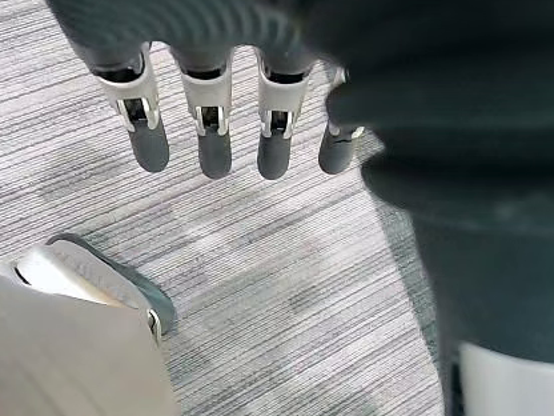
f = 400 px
Question: Say how far point column 368, row 248 is from point column 137, row 11. In mm, please.
Answer: 545 millimeters

Question: which is nearer, point column 368, row 248 or point column 425, row 131
Answer: point column 425, row 131

Question: Point column 271, row 243 or point column 137, row 11, which one's closer?
Answer: point column 137, row 11

Question: Please determine whether point column 1, row 243 is closer to the camera than point column 488, row 70.
Answer: no

